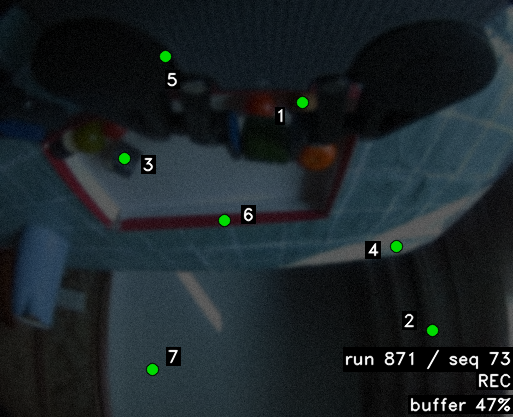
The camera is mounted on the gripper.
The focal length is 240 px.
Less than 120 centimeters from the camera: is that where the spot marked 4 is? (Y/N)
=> Y
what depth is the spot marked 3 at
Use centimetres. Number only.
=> 20.9
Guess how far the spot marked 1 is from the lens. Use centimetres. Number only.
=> 17.3
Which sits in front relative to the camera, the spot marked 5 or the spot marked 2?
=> spot marked 5
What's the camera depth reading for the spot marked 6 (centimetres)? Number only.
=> 32.2
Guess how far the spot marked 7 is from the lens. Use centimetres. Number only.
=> 82.2
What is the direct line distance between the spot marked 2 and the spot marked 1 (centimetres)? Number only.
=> 89.3
